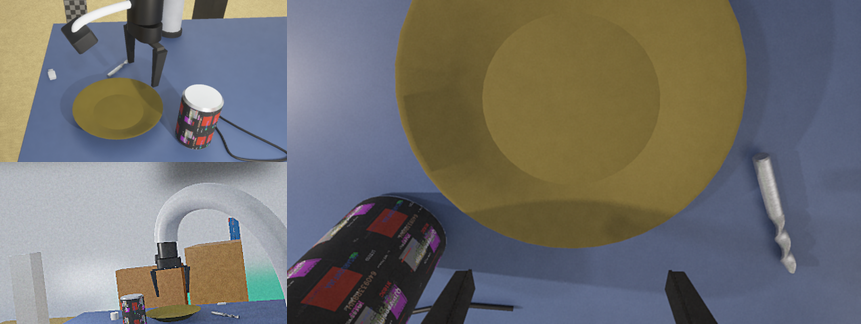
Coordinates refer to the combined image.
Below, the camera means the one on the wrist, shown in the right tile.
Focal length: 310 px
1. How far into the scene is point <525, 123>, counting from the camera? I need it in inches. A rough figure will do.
8
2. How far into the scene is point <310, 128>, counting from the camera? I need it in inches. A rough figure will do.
8
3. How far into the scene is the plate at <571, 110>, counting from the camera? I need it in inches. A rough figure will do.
8
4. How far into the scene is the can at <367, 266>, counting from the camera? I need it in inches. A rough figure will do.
7
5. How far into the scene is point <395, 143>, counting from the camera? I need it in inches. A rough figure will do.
8
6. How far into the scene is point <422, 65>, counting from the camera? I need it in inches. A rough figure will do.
7
